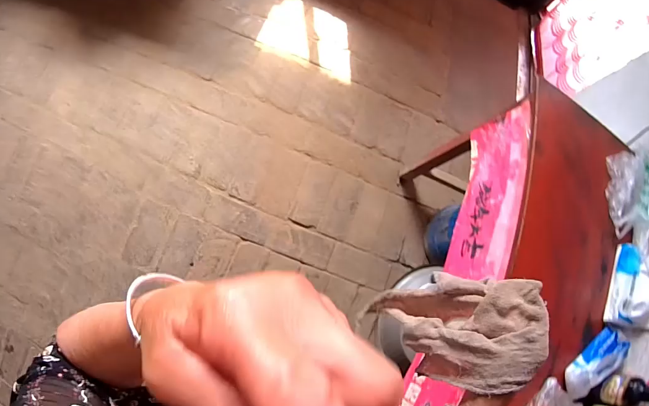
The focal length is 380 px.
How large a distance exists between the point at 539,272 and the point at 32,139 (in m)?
1.66

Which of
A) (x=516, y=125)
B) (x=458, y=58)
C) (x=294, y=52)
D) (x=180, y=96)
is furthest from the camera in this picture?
(x=458, y=58)

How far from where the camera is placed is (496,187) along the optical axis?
81.3cm

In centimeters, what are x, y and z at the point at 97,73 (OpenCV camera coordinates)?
(-88.3, -49.8, 125.3)

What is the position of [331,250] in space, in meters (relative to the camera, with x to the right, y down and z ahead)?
(0.028, 0.168, 1.368)

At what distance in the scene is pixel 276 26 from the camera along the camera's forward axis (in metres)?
1.46

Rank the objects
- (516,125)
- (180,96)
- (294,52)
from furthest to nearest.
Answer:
1. (294,52)
2. (180,96)
3. (516,125)

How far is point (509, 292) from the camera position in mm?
354

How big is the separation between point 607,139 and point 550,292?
456 millimetres

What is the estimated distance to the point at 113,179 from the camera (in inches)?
47.75

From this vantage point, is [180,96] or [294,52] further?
[294,52]

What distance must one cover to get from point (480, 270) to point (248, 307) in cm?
73.9

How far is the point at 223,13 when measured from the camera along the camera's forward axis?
4.691ft

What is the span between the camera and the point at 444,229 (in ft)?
4.35

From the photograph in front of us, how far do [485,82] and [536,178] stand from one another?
4.129ft

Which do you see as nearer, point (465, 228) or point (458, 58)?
point (465, 228)

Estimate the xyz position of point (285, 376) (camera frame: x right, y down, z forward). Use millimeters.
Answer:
(-8, 44, 89)

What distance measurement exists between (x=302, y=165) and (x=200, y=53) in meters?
0.60

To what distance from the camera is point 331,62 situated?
1.51 m

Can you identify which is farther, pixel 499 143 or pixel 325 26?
pixel 325 26

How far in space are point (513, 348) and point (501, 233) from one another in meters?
0.46

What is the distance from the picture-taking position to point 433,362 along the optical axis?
42.6 cm

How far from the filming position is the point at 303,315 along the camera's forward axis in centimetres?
12.2
